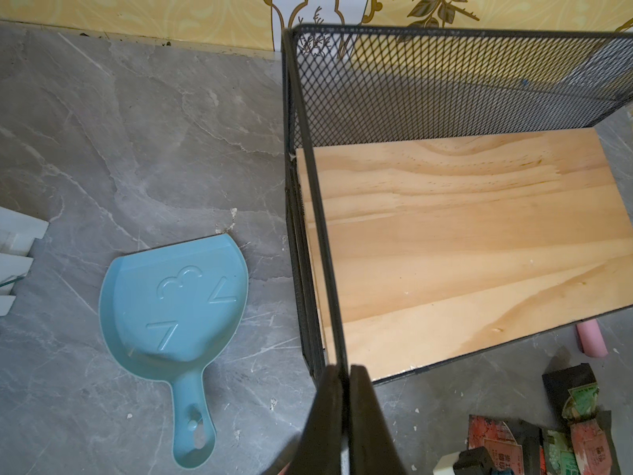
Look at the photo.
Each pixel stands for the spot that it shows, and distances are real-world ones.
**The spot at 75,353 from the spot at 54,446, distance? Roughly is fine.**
About 3 inches apart.

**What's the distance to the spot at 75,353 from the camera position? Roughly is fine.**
About 12 inches.

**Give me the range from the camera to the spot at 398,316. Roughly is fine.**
The camera is 7 inches from the spot at 398,316.

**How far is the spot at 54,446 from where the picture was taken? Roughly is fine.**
I'd say 11 inches.

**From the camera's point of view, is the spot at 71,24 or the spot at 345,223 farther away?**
The spot at 71,24, it's more distant.

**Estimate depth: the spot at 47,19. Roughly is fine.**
Somewhere near 14 inches.

